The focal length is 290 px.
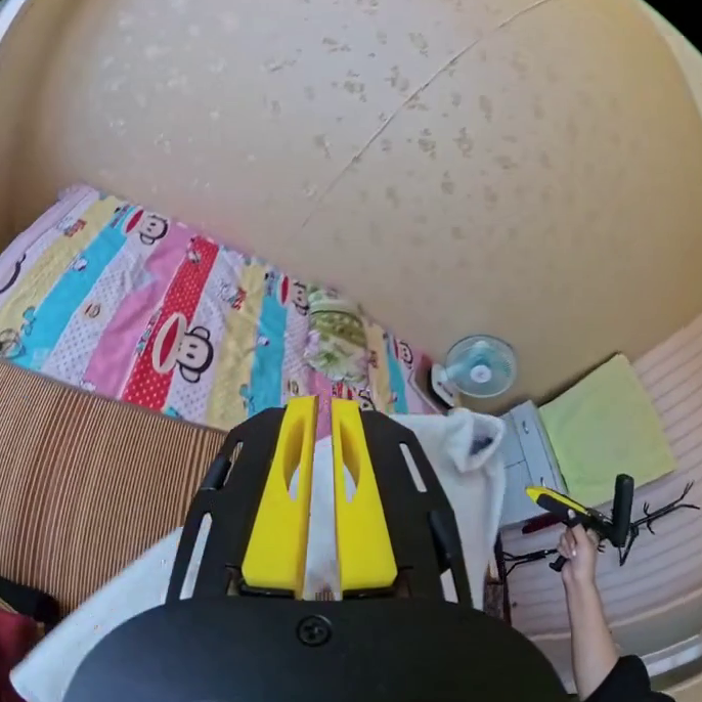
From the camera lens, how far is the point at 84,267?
26.98 inches

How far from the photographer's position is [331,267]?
1372 millimetres

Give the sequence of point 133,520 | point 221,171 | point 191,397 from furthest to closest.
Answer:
point 221,171, point 191,397, point 133,520

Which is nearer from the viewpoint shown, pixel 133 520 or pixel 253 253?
pixel 133 520

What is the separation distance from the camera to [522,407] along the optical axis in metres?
2.243

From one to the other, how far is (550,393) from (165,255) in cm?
291.4

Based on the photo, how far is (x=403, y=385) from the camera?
1494 mm

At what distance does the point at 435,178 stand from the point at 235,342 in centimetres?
103.6

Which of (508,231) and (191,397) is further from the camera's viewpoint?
(508,231)

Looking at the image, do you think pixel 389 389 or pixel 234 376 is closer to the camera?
pixel 234 376

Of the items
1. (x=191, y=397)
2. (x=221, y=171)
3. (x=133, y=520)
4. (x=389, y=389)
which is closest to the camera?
(x=133, y=520)

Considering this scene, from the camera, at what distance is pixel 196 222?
1.113 metres

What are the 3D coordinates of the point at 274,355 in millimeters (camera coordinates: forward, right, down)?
(1025, -276, 12)

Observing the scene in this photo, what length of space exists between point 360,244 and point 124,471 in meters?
1.241

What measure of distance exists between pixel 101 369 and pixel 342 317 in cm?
97.4

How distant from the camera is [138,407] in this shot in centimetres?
59.2

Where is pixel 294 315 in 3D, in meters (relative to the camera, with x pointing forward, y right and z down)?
(1.233, -0.242, -0.156)

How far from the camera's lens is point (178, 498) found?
52.9cm

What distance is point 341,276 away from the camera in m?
1.413

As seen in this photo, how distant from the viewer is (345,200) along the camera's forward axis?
3.763 ft

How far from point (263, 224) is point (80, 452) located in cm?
109.3

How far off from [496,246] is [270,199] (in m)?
1.074

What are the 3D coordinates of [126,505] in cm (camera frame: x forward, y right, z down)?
(44.1, -49.1, 31.5)
